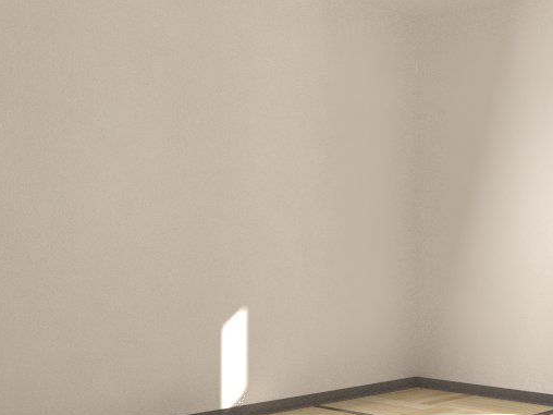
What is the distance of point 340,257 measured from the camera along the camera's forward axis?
219 inches

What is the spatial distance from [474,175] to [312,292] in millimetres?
1258

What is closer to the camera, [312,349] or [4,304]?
[4,304]

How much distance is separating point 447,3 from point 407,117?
2.37ft

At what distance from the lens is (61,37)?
4.19 metres

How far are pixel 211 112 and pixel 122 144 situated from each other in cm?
60

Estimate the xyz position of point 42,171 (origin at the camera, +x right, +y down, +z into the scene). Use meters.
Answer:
(-1.01, -0.16, 4.11)

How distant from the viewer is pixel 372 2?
572 cm

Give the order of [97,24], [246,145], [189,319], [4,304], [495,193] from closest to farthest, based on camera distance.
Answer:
[4,304]
[97,24]
[189,319]
[246,145]
[495,193]

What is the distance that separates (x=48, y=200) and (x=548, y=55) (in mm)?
2990

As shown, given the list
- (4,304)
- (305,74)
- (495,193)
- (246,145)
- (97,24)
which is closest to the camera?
(4,304)

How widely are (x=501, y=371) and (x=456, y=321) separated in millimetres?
402

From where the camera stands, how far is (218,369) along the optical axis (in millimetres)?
4849

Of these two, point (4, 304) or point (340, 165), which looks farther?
point (340, 165)

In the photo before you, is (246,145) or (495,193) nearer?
(246,145)

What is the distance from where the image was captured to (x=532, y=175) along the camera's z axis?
559 centimetres

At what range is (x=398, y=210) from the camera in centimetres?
598

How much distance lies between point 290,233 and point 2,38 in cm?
196

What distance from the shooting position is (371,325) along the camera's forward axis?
577 centimetres

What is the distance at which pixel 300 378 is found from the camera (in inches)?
209

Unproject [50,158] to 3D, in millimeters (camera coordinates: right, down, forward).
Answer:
(-980, -213, 4138)

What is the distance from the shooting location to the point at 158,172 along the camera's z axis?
4583 mm

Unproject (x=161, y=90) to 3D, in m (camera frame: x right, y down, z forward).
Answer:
(-0.55, -0.56, 4.61)
